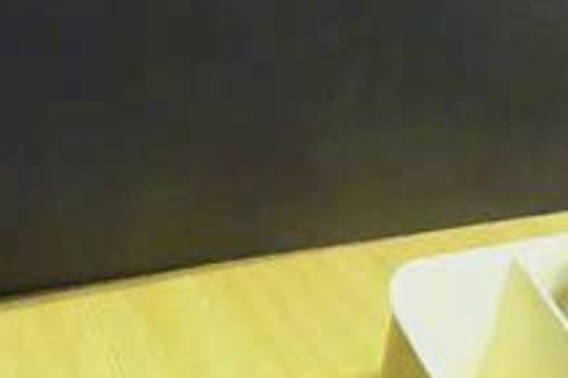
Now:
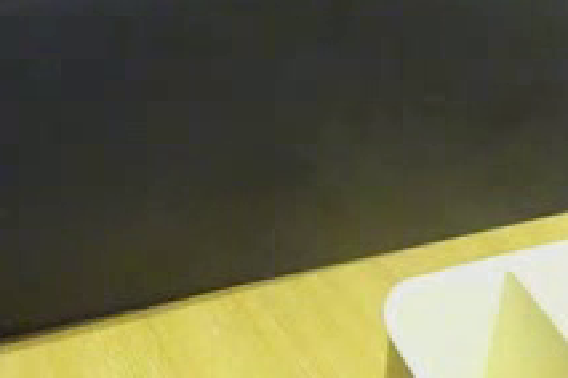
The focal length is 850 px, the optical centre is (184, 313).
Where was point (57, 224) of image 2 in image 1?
[56, 187]
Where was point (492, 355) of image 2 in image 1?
[491, 344]
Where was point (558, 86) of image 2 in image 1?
[566, 84]
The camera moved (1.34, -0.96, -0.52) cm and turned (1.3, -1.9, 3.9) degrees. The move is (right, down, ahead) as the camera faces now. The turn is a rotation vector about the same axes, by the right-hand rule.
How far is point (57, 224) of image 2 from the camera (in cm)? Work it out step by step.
In image 1: (56, 187)
Lens distortion: too large to triangulate
Estimated depth ≈ 56.5 cm
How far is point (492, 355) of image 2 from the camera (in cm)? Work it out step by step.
In image 1: (491, 344)
Lens distortion: too large to triangulate
Estimated depth ≈ 46.5 cm
